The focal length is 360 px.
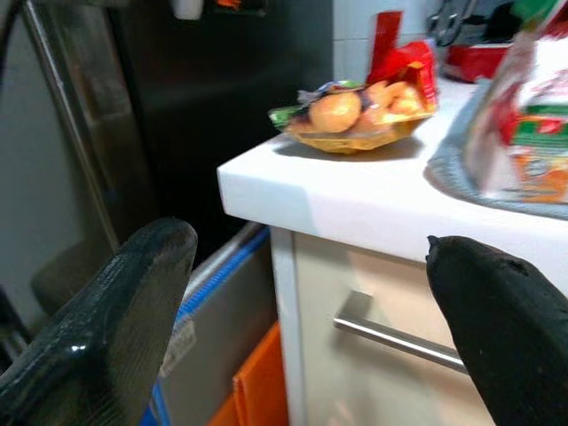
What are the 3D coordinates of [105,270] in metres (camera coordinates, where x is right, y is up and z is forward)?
(-0.035, -0.012, 0.070)

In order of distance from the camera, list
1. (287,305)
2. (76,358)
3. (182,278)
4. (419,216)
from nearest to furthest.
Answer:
(76,358)
(182,278)
(419,216)
(287,305)

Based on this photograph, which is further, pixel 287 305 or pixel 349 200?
pixel 287 305

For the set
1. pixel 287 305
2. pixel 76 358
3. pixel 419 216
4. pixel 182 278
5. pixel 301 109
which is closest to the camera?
pixel 76 358

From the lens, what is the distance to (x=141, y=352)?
0.223ft

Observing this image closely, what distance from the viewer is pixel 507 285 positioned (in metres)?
0.07

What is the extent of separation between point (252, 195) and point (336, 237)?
0.07m

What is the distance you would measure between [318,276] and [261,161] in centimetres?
9.3

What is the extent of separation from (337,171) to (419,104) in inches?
2.49

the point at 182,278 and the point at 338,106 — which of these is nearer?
the point at 182,278

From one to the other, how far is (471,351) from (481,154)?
0.392 feet

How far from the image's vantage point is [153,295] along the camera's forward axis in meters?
0.07

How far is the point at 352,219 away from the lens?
0.21 meters

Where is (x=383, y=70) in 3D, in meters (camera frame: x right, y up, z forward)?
(0.065, 0.090, 0.233)

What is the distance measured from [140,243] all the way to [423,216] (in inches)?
6.00

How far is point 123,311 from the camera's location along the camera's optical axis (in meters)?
0.06

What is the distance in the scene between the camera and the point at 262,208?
0.809 ft

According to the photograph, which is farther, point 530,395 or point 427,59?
point 427,59

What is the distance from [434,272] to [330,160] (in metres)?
0.16

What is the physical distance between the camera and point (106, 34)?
0.939 feet

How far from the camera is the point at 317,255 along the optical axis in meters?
0.25

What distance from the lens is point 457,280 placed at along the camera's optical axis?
87 millimetres

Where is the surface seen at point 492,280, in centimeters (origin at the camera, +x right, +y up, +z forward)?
(4.3, -1.5, 7.3)
